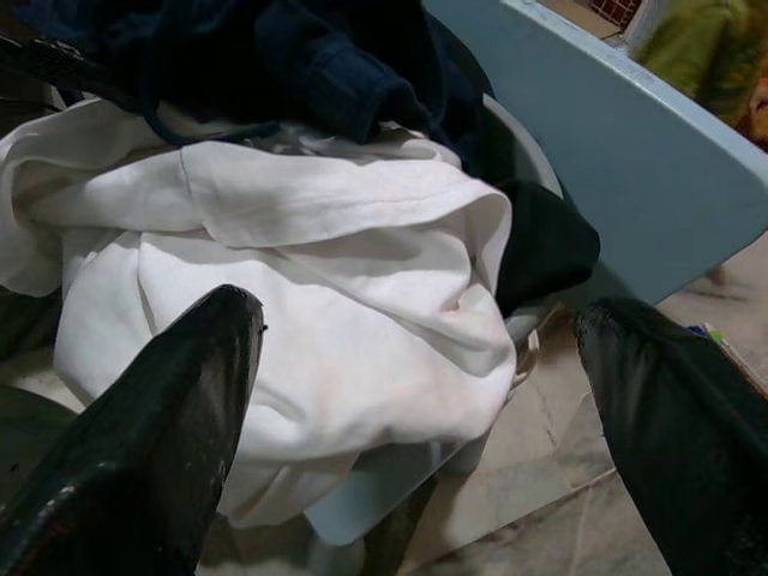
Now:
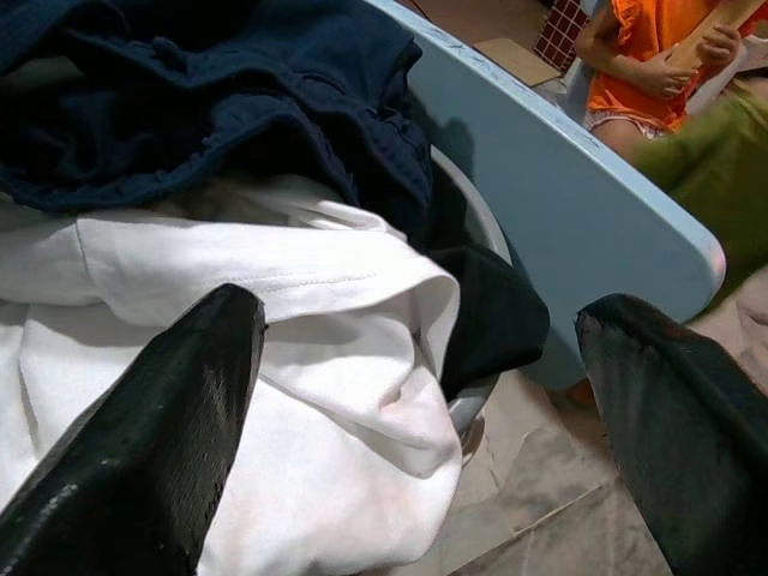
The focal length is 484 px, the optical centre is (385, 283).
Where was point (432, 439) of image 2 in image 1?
[488, 339]
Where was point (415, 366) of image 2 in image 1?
[471, 282]
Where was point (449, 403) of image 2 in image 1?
[504, 317]
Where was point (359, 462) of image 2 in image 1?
[423, 356]
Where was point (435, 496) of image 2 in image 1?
[490, 390]
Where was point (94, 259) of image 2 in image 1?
[195, 184]
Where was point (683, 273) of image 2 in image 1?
[739, 201]
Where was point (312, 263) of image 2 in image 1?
[378, 185]
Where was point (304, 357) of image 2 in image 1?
[372, 270]
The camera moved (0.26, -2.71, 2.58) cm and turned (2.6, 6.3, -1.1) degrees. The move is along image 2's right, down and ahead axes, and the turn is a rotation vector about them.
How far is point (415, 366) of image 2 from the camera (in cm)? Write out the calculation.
In image 1: (471, 282)
Lens distortion: small
Without the rotation = (471, 282) rotated by (-2.6, -6.3, 1.1) degrees = (417, 305)
Parallax in y = 305 - 366 = -61 px
Pixels from centre = 305 - 283 = 22 px
Depth = (focal length × move down - pixels from centre × move ahead) / parallax = (484 × (-2.71) - 22 × 2.58) / (-61) = (-1311.64 - 56.76) / (-61) = -1368.4 / (-61) = 22.4 cm
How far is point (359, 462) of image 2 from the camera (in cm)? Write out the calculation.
In image 1: (423, 356)
Lens distortion: small
Without the rotation = (423, 356) rotated by (-2.6, -6.3, 1.1) degrees = (368, 379)
Parallax in y = 379 - 462 = -83 px
Pixels from centre = 379 - 283 = 96 px
Depth = (focal length × move down - pixels from centre × move ahead) / parallax = (484 × (-2.71) - 96 × 2.58) / (-83) = (-1311.64 - 247.68) / (-83) = -1559.32 / (-83) = 18.8 cm
